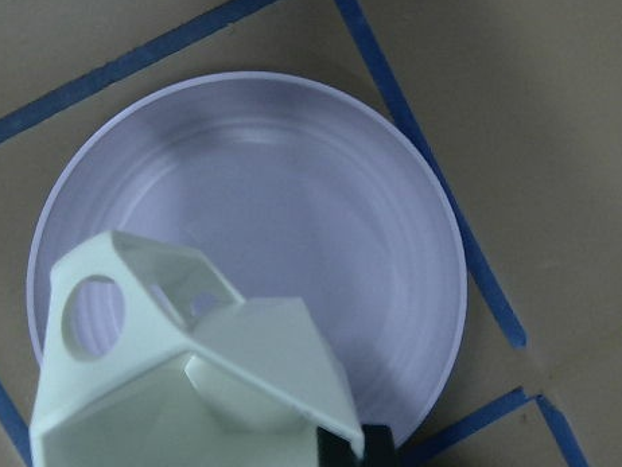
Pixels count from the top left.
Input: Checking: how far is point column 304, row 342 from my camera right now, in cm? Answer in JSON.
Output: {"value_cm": 21.8}
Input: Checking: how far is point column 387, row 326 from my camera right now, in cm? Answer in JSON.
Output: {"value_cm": 31.0}
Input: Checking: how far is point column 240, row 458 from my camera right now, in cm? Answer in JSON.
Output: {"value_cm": 22.8}
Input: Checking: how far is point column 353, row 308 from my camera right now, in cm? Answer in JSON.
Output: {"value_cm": 30.8}
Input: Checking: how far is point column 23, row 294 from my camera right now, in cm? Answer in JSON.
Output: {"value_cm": 29.8}
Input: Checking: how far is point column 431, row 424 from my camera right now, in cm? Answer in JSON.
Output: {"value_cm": 32.1}
